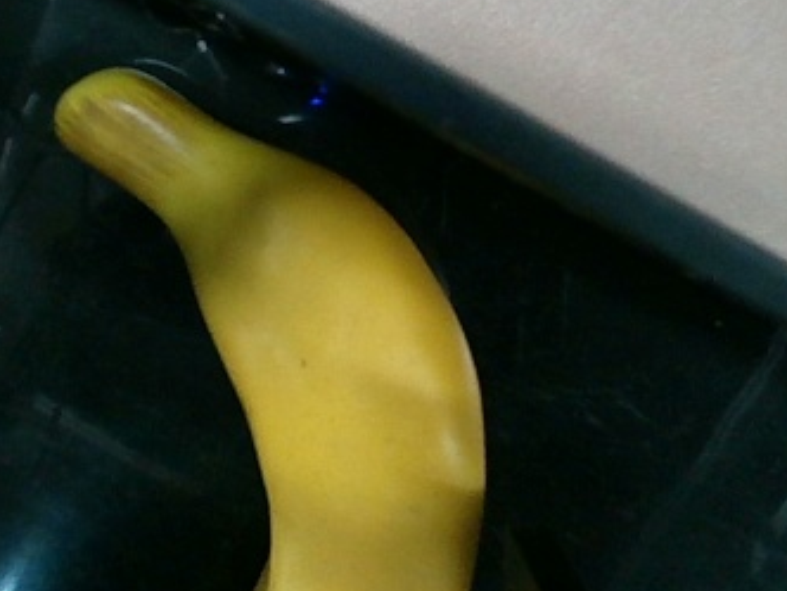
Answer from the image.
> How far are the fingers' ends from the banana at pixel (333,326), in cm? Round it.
6
